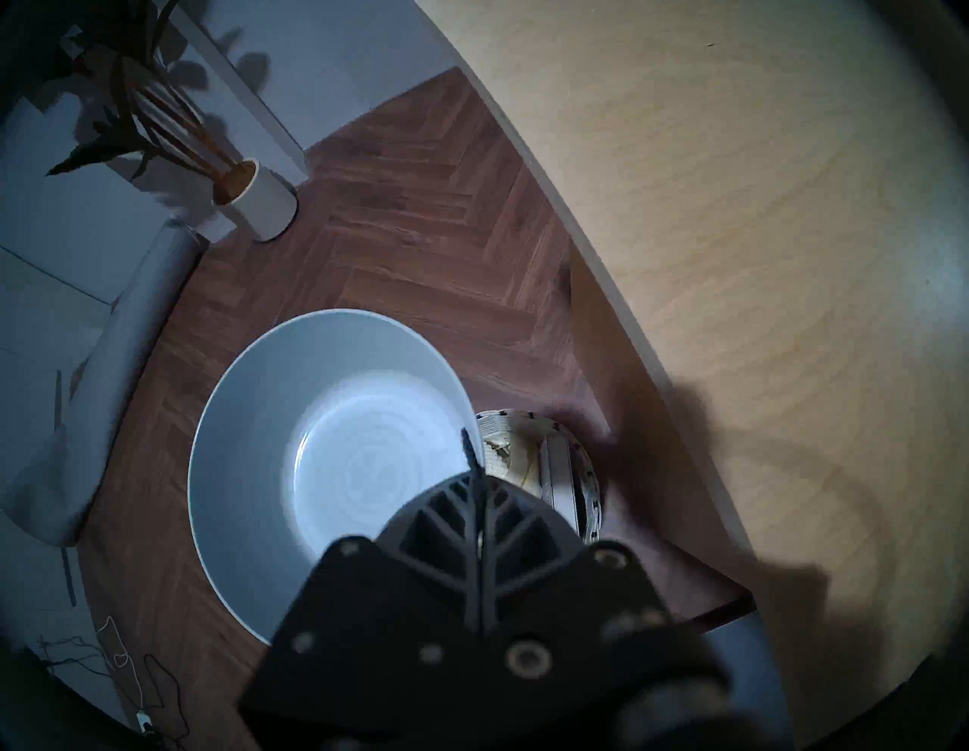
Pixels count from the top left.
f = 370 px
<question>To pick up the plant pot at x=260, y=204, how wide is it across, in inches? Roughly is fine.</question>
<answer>Around 10 in.</answer>
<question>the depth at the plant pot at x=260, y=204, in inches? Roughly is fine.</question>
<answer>Around 45 in.</answer>
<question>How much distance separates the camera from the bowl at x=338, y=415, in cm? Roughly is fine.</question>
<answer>Around 17 cm.</answer>
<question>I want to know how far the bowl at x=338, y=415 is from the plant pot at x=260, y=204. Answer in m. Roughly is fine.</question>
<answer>Around 1.32 m.</answer>
